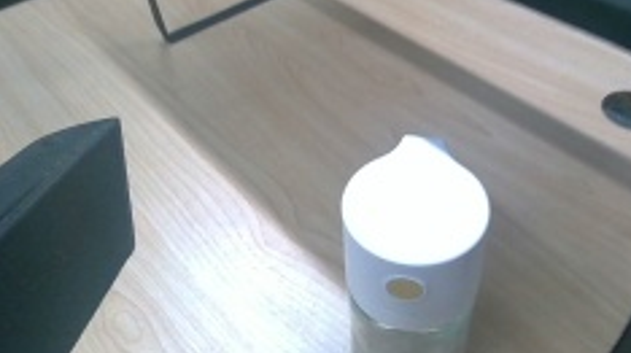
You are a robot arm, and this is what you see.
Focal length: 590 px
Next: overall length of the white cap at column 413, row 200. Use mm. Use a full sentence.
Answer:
The real-world length of the white cap at column 413, row 200 comes to approximately 94 millimetres.
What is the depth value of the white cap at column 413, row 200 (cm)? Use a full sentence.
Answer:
Looking through the camera, the white cap at column 413, row 200 is about 27.9 centimetres away.
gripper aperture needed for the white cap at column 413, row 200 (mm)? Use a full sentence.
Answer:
The white cap at column 413, row 200 is roughly 65 millimetres across.
